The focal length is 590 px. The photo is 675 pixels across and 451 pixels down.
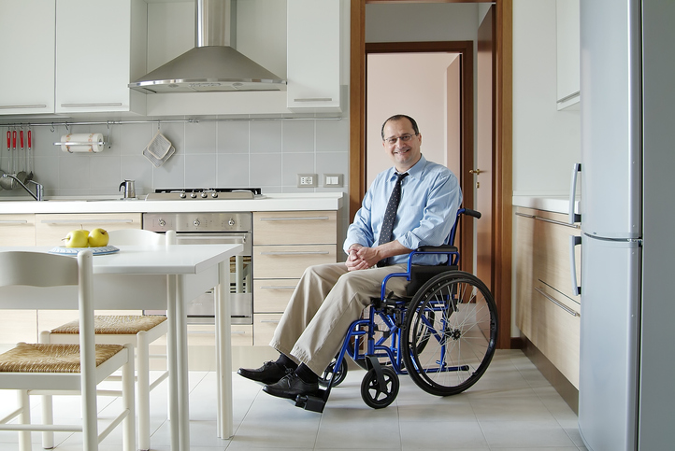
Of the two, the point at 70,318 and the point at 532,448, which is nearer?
the point at 532,448

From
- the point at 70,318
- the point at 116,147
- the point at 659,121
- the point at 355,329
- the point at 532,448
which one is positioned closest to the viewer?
the point at 659,121

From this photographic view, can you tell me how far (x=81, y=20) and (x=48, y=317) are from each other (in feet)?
5.27

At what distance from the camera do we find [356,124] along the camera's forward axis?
131 inches

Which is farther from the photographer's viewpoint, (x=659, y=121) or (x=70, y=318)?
(x=70, y=318)

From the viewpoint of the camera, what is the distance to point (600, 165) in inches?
69.2

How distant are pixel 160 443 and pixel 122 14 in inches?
90.0

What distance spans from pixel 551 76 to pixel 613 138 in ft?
5.48

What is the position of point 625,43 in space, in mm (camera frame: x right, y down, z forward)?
(776, -491, 1582)

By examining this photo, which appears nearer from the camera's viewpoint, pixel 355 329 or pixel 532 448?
pixel 532 448

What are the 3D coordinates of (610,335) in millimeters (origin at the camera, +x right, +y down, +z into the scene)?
(796, 321, 1710)

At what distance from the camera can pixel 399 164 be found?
2770mm

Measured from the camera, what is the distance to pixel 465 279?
7.89 feet

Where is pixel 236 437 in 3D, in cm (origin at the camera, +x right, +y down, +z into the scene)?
(-37, 78, 216)

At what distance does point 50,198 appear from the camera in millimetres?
3586

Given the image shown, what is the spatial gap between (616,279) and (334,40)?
1992 mm

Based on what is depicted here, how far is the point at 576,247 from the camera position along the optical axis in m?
2.26

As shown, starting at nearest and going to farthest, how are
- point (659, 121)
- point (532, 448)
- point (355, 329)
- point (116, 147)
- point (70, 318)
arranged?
1. point (659, 121)
2. point (532, 448)
3. point (355, 329)
4. point (70, 318)
5. point (116, 147)

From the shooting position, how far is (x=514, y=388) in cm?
264

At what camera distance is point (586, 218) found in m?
1.90

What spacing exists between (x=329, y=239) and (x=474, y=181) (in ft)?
6.88

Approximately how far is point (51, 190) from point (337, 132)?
180 centimetres

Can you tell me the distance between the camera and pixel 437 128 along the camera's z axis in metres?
6.21
